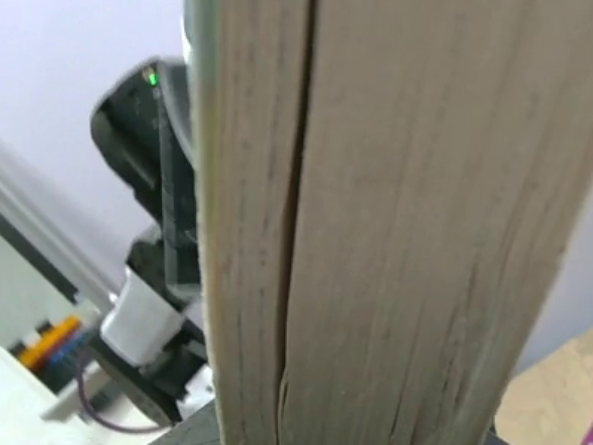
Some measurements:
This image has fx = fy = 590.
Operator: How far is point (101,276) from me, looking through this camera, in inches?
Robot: approximately 33.1 in
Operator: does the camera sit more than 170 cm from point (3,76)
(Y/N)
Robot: N
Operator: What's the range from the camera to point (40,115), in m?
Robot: approximately 0.802 m
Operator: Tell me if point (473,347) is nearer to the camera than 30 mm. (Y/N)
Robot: N
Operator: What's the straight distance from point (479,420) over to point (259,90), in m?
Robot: approximately 0.044 m
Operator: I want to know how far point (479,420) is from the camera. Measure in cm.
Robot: approximately 6.5 cm
